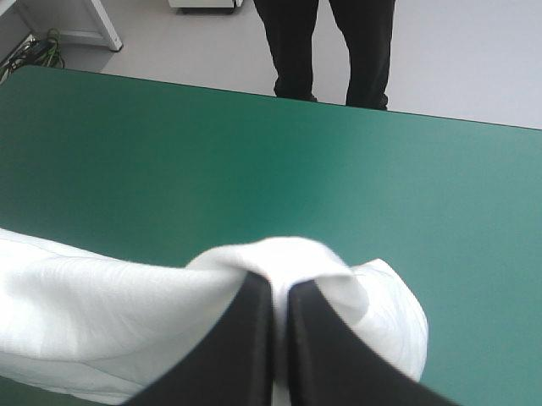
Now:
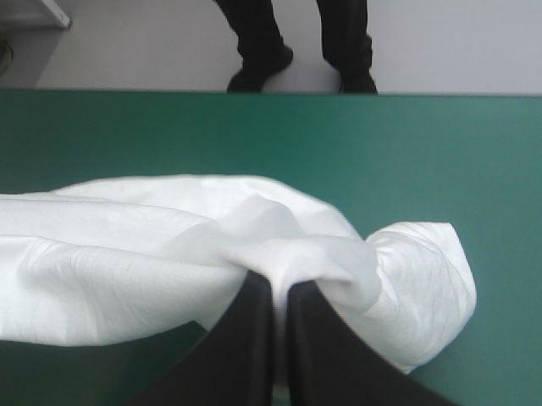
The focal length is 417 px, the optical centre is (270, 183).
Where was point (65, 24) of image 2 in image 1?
[117, 47]
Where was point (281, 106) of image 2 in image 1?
[347, 110]
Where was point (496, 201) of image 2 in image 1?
[493, 180]
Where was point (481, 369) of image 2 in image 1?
[478, 271]
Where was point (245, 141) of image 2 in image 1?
[320, 130]
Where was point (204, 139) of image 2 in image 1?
[290, 125]
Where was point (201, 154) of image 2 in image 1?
[287, 134]
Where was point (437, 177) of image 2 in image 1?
[455, 163]
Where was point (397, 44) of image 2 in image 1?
[408, 104]
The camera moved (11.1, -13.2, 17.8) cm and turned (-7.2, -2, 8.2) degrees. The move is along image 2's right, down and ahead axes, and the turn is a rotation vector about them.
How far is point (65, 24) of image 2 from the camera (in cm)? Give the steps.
Match in image 1: (117, 47)
Lens distortion: small
With the camera's turn undone = (117, 47) rotated by (7.2, 2, -8.2) degrees = (104, 12)
Parallax in x = 104 - 65 = 39 px
Pixels from centre = 104 - 270 = -166 px
Depth = (focal length * move right - pixels from centre * move ahead) / parallax = (417 * 11.1 - (-166) * 17.8) / 39 = (4628.7 - (-2954.8)) / 39 = 7583.5 / 39 = 194.4 cm
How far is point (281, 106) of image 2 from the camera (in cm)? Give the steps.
Match in image 1: (347, 110)
Lens distortion: small
With the camera's turn undone = (347, 110) rotated by (7.2, 2, -8.2) degrees = (349, 42)
Parallax in x = 349 - 281 = 68 px
Pixels from centre = 349 - 270 = 79 px
Depth = (focal length * move right - pixels from centre * move ahead) / parallax = (417 * 11.1 - 79 * 17.8) / 68 = (4628.7 - 1406.2) / 68 = 3222.5 / 68 = 47.4 cm
